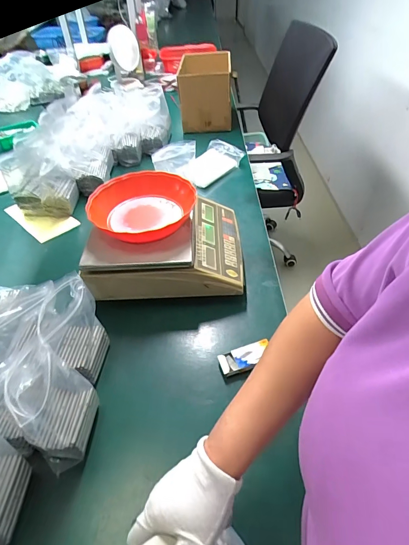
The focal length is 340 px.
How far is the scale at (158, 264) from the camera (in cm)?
73.3
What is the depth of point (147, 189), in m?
0.65
